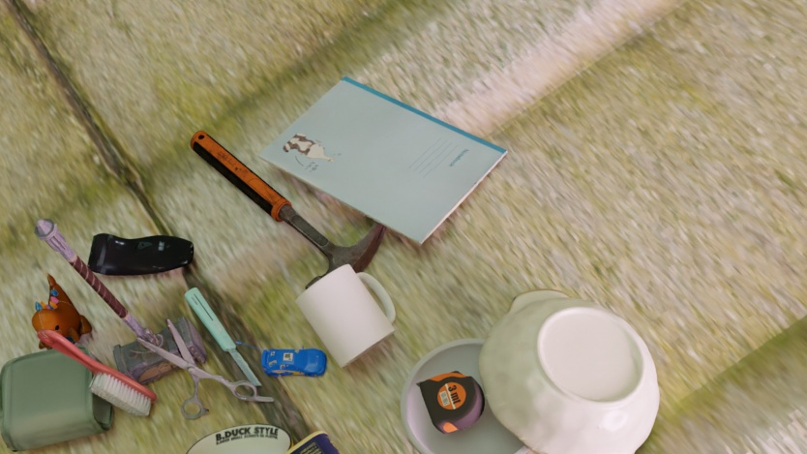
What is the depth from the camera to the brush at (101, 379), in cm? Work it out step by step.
Opposite edges: (38, 337), (151, 406)
Physical size across the line of sight ≈ 15.1 cm
Size in the image = √((151 - 38)² + (406 - 337)²) = 132 px
Focal length ≈ 890 px
Distance = focal length · physical size / size in the image = 890 · 15.1 / 132 = 101.8 cm
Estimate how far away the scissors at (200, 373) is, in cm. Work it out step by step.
Opposite edges: (167, 320), (273, 401)
Physical size across the line of sight ≈ 15.0 cm
Size in the image = √((273 - 167)² + (401 - 320)²) = 133 px
Distance = focal length · physical size / size in the image = 890 · 15.0 / 133 = 100.4 cm
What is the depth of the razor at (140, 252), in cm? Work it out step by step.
Opposite edges: (89, 254), (194, 257)
Physical size across the line of sight ≈ 13.2 cm
Size in the image = √((194 - 89)² + (257 - 254)²) = 105 px
Distance = focal length · physical size / size in the image = 890 · 13.2 / 105 = 111.9 cm
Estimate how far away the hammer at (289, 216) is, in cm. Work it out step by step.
Opposite edges: (190, 145), (380, 244)
Physical size across the line of sight ≈ 27.1 cm
Size in the image = √((380 - 190)² + (244 - 145)²) = 214 px
Distance = focal length · physical size / size in the image = 890 · 27.1 / 214 = 112.7 cm
